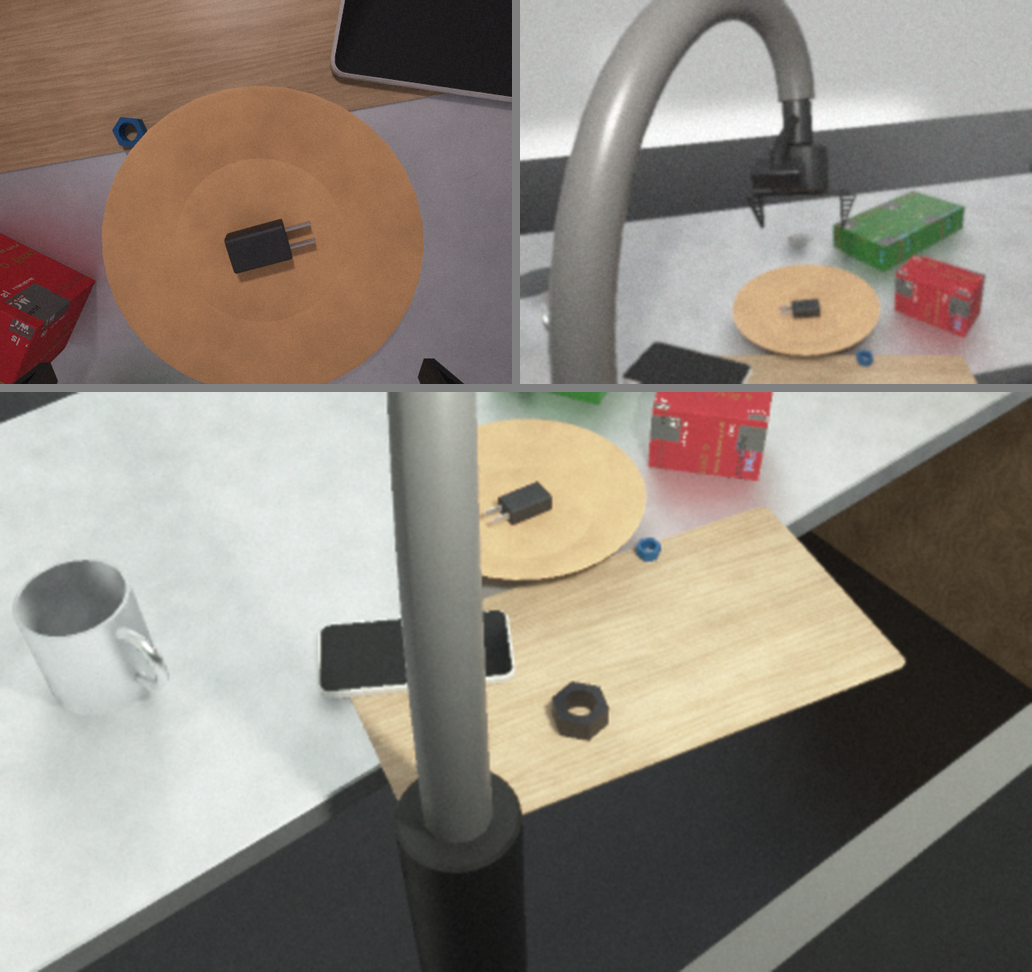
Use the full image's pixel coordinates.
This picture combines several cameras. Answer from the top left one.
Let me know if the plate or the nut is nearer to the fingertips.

Pretty sure it's the plate.

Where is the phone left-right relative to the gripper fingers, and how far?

116 mm right or so.

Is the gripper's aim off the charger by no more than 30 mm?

No

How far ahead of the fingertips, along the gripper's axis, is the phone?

166 mm forward.

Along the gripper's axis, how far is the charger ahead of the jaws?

Close to 121 mm.

